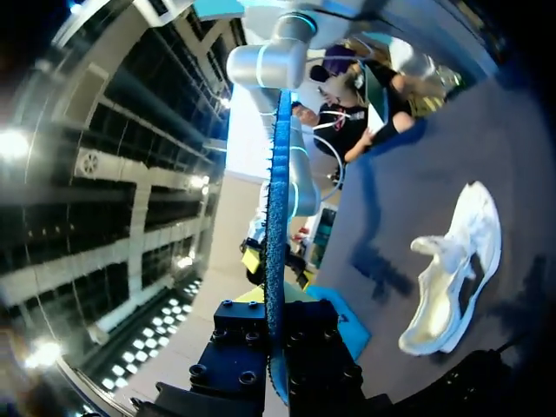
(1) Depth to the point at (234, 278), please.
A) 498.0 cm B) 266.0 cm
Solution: B) 266.0 cm
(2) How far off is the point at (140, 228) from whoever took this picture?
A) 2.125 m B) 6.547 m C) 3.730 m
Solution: C) 3.730 m
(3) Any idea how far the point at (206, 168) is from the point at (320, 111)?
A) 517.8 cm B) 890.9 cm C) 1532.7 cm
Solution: A) 517.8 cm
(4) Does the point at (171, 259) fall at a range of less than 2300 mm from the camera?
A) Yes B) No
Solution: B) No
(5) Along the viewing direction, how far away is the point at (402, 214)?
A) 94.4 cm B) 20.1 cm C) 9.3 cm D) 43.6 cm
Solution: D) 43.6 cm
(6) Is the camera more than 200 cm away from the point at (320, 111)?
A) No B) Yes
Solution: A) No
